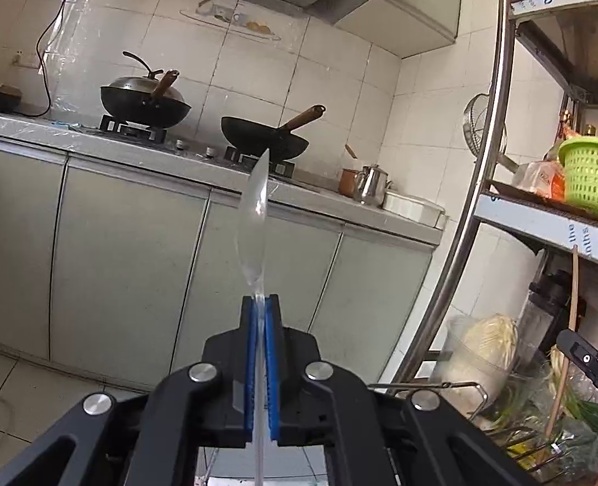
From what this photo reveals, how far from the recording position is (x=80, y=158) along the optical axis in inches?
27.77

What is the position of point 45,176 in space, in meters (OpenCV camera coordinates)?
(-0.646, -0.163, 0.683)

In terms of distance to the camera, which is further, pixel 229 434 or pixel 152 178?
pixel 152 178

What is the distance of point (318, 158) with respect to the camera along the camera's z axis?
1481 mm

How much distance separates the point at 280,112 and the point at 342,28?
51.4 centimetres

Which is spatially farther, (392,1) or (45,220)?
(392,1)

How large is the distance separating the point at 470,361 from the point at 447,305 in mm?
118

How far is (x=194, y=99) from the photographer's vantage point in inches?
49.23

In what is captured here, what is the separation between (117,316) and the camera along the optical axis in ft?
2.80

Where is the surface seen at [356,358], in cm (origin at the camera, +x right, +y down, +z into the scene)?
(21.1, 41.2, 116.1)

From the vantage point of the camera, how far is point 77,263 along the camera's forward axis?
0.77 metres

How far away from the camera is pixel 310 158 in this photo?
1.47 metres

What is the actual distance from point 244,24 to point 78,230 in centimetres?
107.5

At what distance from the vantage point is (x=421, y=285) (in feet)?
3.79

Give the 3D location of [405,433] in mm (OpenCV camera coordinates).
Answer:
(26, 45, 69)

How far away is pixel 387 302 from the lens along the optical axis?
1.12 meters

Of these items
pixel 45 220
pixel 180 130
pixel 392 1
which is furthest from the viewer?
pixel 180 130

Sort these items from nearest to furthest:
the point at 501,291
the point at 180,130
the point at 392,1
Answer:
1. the point at 501,291
2. the point at 392,1
3. the point at 180,130

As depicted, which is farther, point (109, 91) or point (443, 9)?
point (443, 9)

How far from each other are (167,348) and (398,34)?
1.50 metres

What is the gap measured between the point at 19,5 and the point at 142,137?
994mm

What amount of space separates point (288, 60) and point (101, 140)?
0.93m

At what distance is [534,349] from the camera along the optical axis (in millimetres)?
534
